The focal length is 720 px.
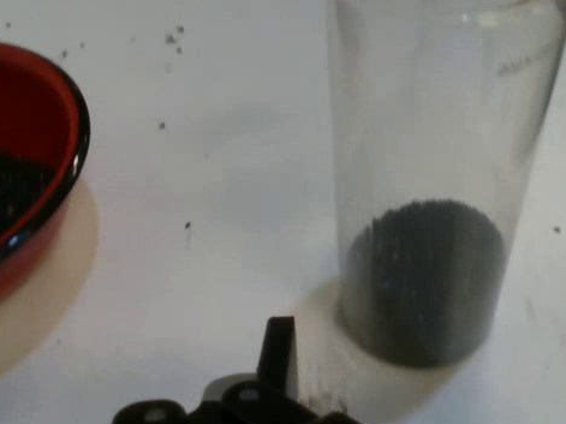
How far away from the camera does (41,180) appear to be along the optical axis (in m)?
0.343

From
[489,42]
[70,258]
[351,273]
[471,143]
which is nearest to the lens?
[489,42]

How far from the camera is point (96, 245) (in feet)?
1.125

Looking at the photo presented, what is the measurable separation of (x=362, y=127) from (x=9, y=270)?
0.158 metres

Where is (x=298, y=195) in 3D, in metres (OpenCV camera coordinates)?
(0.008, -0.008, 0.350)

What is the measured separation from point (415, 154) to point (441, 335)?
0.095 m

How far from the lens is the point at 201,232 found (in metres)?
0.342

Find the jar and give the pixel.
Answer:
(445, 151)

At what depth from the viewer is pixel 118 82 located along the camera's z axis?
1.376 ft

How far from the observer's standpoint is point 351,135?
0.205 metres

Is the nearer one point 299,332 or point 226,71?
point 299,332

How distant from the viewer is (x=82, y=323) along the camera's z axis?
31.6 centimetres

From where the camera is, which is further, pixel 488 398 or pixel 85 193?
pixel 85 193

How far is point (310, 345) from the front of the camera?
11.67 inches

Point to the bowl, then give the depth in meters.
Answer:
[6,162], 0.361 meters

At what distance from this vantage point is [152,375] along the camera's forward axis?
0.296 metres

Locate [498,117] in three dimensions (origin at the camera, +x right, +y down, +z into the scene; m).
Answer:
(0.055, -0.024, 0.183)

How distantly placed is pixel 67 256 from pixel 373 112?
19.8cm

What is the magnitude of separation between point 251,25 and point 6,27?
154 millimetres
